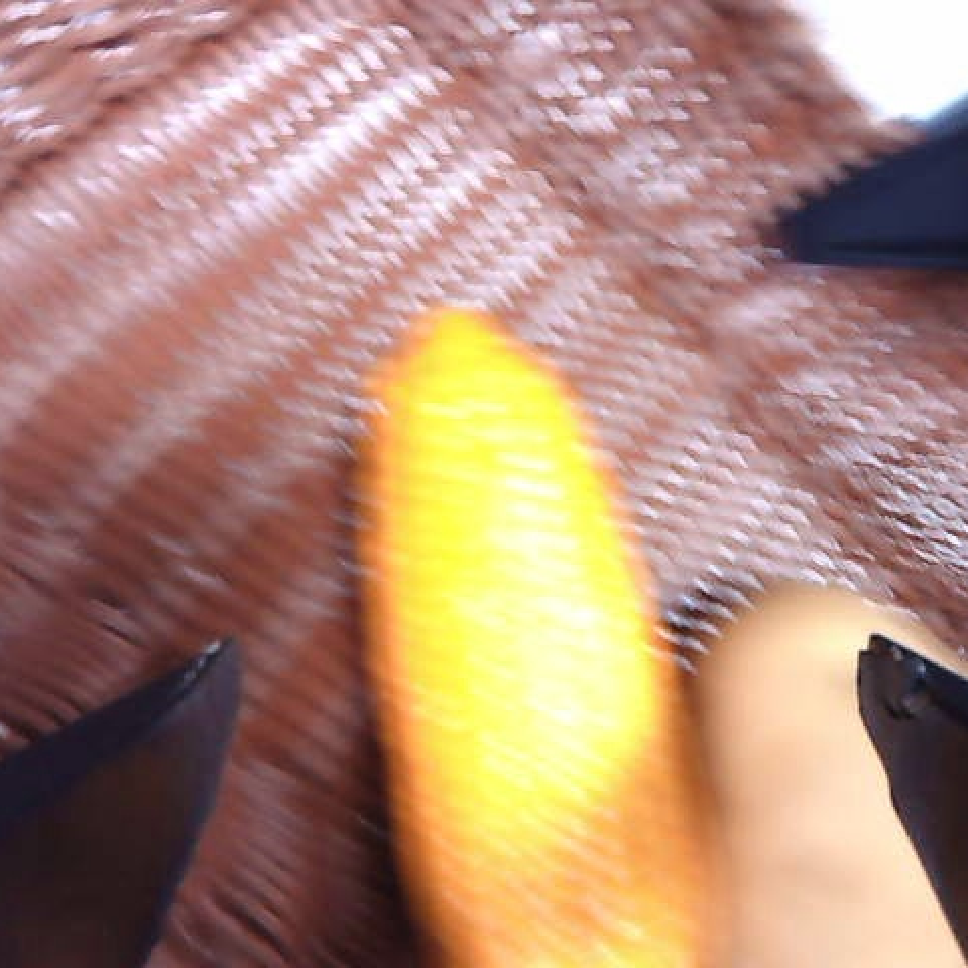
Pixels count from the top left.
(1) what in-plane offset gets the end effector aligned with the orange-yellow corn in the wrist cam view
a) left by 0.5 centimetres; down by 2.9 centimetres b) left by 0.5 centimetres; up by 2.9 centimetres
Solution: a
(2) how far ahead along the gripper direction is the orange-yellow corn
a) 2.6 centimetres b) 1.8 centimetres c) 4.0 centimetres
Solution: c
